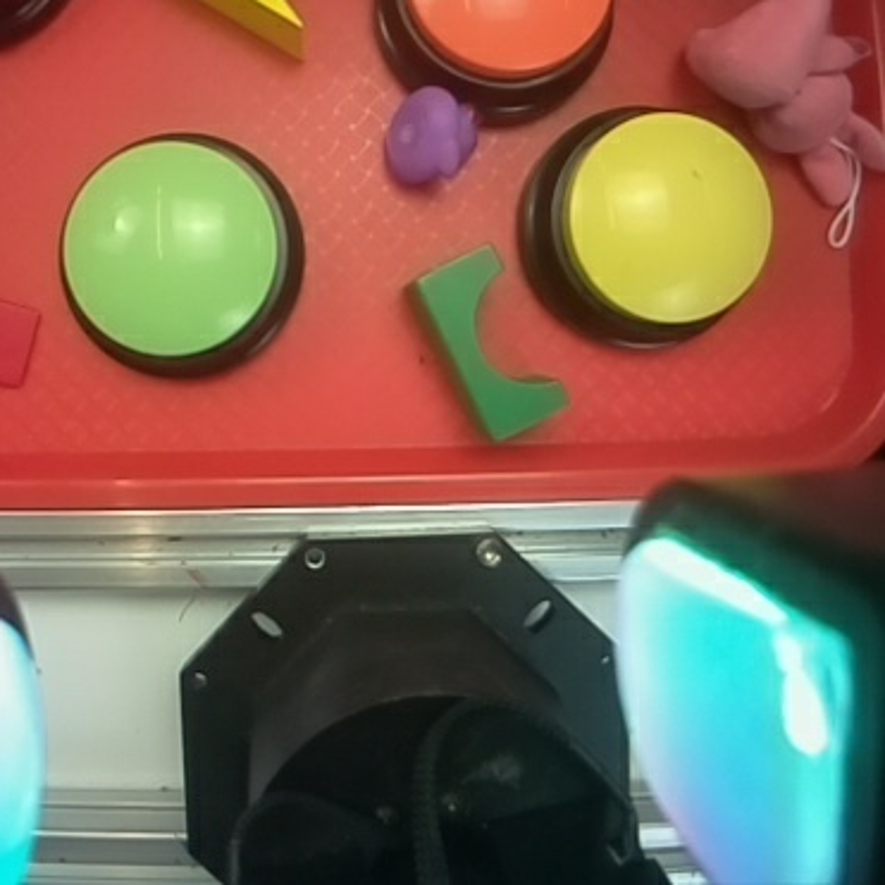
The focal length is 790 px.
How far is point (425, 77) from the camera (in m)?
0.273
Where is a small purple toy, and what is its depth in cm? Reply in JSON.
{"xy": [430, 132], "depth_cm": 26.1}
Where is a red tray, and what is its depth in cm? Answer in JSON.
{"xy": [323, 459], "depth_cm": 28.3}
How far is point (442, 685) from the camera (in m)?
0.201
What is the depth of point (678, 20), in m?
0.289
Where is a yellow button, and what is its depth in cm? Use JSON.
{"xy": [664, 218], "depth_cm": 25.1}
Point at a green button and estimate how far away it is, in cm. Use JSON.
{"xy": [175, 246], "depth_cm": 25.1}
